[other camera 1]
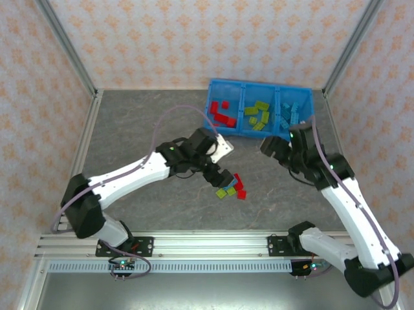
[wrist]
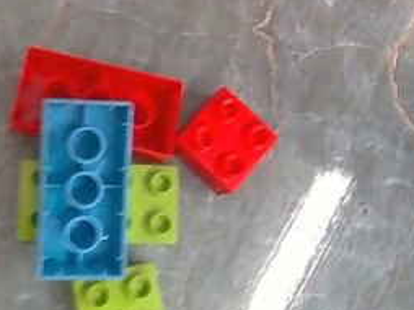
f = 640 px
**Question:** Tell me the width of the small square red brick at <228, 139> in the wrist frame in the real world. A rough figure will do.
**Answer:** approx. 3cm

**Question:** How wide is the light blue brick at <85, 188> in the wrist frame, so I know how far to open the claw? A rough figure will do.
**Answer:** approx. 3cm

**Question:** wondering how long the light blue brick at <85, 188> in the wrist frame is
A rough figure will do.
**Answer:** approx. 6cm

